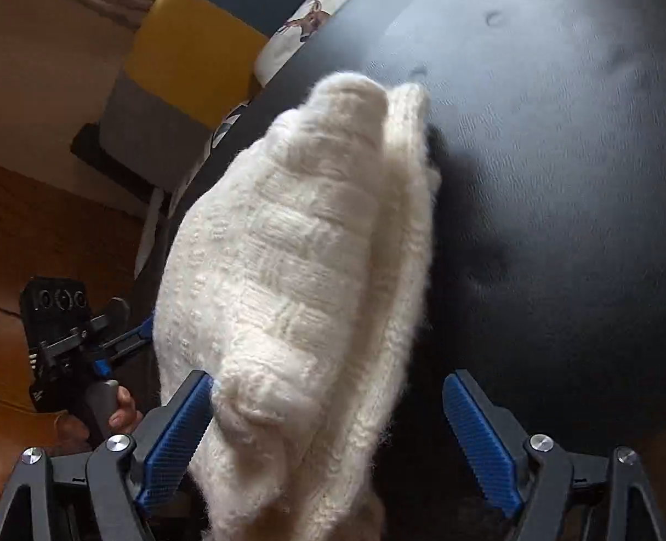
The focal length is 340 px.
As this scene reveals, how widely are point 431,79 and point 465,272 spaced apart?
0.488 feet

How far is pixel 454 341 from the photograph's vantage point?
5.81 inches

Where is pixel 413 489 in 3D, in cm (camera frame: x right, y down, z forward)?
(3.9, 10.6, 13.5)

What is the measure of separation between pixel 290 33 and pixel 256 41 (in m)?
0.200

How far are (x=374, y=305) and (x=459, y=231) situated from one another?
0.220 ft

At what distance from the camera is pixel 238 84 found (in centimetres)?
91.4

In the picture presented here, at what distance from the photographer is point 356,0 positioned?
35.7 cm

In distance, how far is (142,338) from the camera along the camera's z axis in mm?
283

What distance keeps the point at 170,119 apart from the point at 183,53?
25.3cm

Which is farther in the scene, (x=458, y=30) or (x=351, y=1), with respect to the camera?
(x=351, y=1)

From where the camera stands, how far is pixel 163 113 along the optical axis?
969 mm

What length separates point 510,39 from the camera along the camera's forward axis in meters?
0.161

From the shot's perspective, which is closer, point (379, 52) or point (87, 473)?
point (87, 473)

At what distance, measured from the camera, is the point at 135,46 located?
0.793 metres

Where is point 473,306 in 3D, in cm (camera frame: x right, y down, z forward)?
(6.5, 1.6, 14.6)

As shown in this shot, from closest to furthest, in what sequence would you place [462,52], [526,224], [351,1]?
[526,224] < [462,52] < [351,1]

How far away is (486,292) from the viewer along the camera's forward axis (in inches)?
5.61
